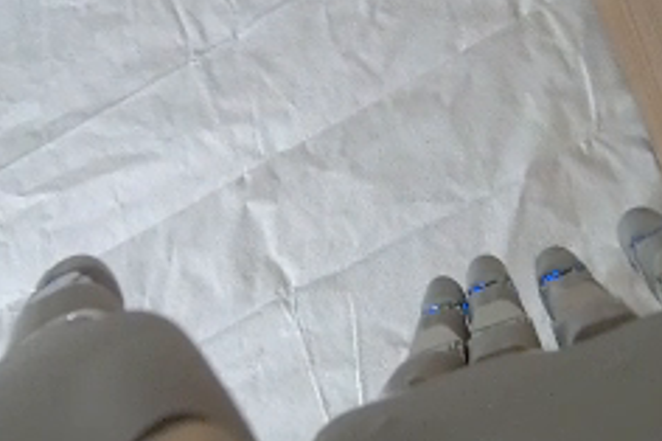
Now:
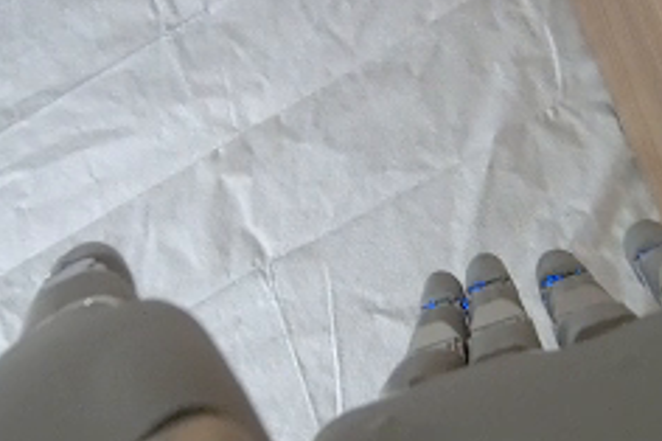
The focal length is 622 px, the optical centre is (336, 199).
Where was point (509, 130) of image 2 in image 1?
[541, 163]
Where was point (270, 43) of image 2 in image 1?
[298, 70]
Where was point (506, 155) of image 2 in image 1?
[537, 189]
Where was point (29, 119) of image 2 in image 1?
[56, 141]
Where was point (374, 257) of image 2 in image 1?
[400, 289]
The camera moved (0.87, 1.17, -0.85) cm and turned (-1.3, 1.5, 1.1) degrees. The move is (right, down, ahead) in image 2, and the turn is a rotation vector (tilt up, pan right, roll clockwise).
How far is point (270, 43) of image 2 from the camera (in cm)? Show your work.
Same point in image 1: (298, 70)
Lens distortion: small, but non-square pixels can throw off triangulation
Estimated depth ~ 58.3 cm
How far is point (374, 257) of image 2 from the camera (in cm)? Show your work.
Same point in image 1: (400, 289)
Lens distortion: small, but non-square pixels can throw off triangulation
Estimated depth ~ 54.5 cm
